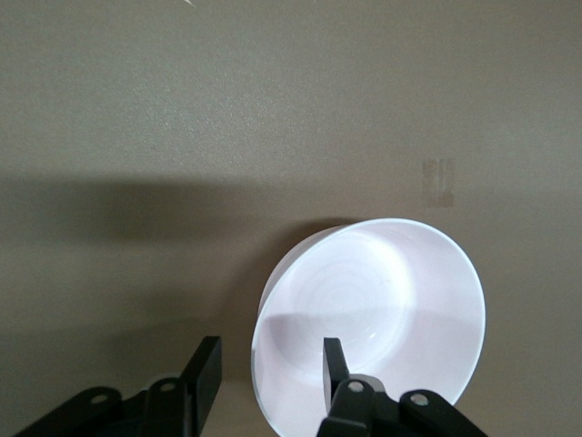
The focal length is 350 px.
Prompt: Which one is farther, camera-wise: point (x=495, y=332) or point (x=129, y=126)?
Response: point (x=495, y=332)

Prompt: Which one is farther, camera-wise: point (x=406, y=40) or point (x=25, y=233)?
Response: point (x=406, y=40)

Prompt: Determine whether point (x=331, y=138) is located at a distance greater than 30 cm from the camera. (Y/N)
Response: N

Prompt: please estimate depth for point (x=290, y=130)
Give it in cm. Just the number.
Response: 17.9

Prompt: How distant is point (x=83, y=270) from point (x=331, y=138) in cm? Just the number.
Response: 13.8

